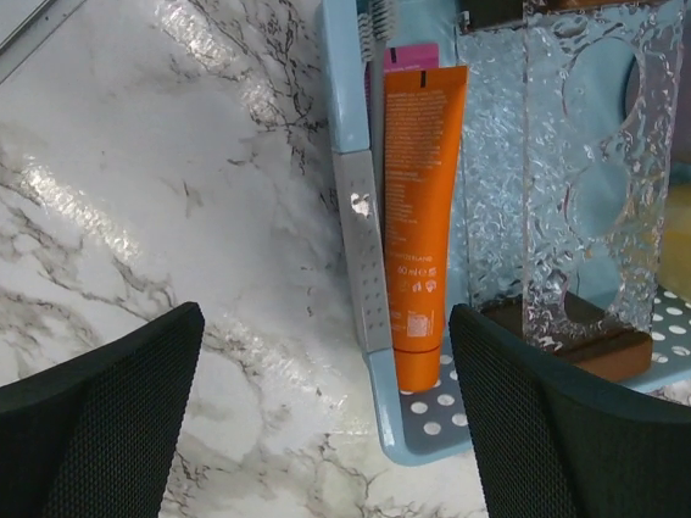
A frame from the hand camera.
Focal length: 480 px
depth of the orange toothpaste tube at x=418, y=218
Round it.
The depth is 21 centimeters.
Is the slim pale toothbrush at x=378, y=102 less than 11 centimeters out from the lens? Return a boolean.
false
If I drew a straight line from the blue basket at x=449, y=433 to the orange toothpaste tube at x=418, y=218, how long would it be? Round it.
~10 centimeters
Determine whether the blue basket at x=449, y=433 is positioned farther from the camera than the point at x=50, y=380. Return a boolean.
true
